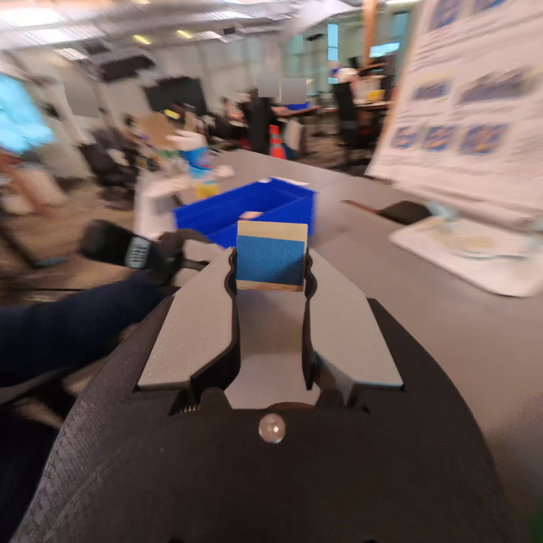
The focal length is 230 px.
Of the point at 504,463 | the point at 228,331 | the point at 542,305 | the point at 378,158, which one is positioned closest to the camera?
the point at 228,331

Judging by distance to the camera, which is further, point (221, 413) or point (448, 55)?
point (448, 55)

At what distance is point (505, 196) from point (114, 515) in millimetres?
399

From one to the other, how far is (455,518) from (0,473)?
0.433 meters

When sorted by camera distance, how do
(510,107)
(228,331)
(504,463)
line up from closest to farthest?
(228,331) → (504,463) → (510,107)

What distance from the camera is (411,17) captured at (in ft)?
16.352

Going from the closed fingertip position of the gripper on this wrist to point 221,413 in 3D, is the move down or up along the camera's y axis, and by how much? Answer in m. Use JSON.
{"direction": "down", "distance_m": 0.047}

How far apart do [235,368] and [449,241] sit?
0.498 m

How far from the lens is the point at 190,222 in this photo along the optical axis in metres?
0.581

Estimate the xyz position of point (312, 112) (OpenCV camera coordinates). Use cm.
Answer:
(72.4, -283.7, 406.3)

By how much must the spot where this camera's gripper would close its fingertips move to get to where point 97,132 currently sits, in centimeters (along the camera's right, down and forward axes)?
(-232.4, -184.1, 289.4)

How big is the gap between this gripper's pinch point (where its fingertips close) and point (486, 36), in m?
0.388

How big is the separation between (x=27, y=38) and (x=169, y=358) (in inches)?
267.18

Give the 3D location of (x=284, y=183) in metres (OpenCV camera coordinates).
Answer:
(0.034, -0.225, 0.582)

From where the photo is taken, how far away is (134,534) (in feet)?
0.120

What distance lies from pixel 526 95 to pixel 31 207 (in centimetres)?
552.0

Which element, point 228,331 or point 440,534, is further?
point 228,331

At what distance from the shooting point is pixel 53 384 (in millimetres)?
453

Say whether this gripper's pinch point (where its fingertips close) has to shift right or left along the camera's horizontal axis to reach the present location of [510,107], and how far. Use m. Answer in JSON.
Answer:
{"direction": "right", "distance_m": 0.272}

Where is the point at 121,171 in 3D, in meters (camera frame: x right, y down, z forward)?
(-2.457, -1.633, 3.731)

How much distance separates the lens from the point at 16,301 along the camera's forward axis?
1981mm

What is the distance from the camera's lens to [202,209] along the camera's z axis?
0.583 meters

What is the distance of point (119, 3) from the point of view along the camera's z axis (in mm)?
3909

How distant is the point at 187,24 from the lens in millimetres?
4641

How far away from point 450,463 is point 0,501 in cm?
42.0

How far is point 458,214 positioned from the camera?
0.513 meters

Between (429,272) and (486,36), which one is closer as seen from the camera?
(486,36)
